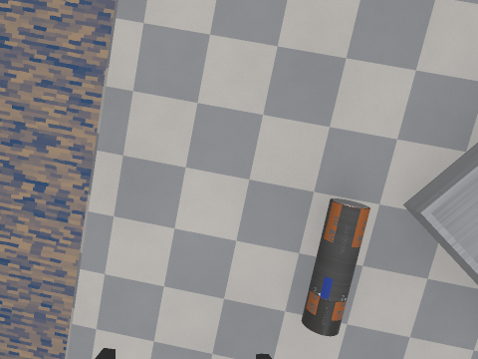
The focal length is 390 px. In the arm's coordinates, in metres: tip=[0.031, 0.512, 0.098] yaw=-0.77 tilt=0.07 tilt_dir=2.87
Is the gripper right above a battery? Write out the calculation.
Battery: pixel (335, 266)
Going straight down, the gripper lands at: (192, 305)
Offset right in the picture ≈ 0.067 m
Offset up in the picture ≈ 0.033 m
Picture right, in the arm's axes = (cos(yaw), sin(yaw)) = (cos(-0.77), sin(-0.77)) = (0.718, -0.696)
Picture up, in the arm's axes = (-sin(yaw), cos(yaw)) = (0.696, 0.718)
Move = offset right × picture right + offset up × picture up = 0.067 × (0.718, -0.696) + 0.033 × (0.696, 0.718) = (0.071, -0.023) m
New position = tip + move = (0.031, 0.512) + (0.071, -0.023) = (0.102, 0.489) m
Length of the move = √(0.071² + (-0.023)²) = 0.075 m
Lined up (within 0.02 m)? 0.075 ≥ 0.02, so no
